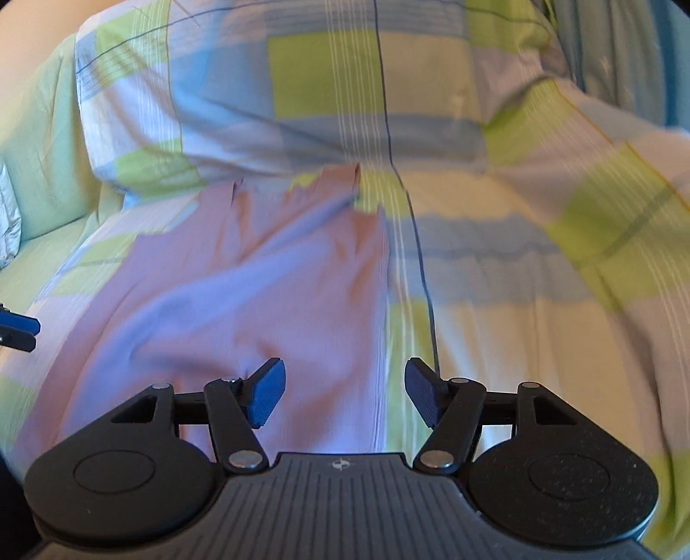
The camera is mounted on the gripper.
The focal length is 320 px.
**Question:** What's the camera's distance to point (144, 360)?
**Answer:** about 22.4 cm

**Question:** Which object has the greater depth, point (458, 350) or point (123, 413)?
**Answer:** point (458, 350)

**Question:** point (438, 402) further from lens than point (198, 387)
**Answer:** no

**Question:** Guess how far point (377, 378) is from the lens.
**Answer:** about 19.7 cm

